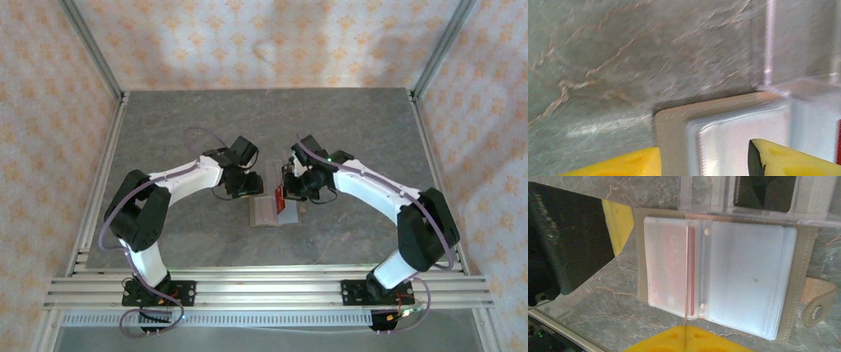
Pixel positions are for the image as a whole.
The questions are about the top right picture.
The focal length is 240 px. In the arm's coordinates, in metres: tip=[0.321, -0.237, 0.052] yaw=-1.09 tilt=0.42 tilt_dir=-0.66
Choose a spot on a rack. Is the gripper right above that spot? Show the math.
Rack: at (807, 39)
Going straight down, the gripper lands at: (678, 111)
Offset right in the picture ≈ 0.080 m
Offset up in the picture ≈ 0.033 m
Picture right, in the arm's axes = (cos(yaw), sin(yaw)) = (cos(-1.09), sin(-1.09)) = (0.462, -0.887)
Picture up, in the arm's axes = (-sin(yaw), cos(yaw)) = (0.887, 0.462)
Move = offset right × picture right + offset up × picture up = 0.080 × (0.462, -0.887) + 0.033 × (0.887, 0.462) = (0.066, -0.056) m
Target = tip + move = (0.321, -0.237) + (0.066, -0.056) = (0.387, -0.293) m
Length of the move = √(0.066² + (-0.056)²) = 0.087 m
Lined up (within 0.02 m)? 0.087 ≥ 0.02, so no
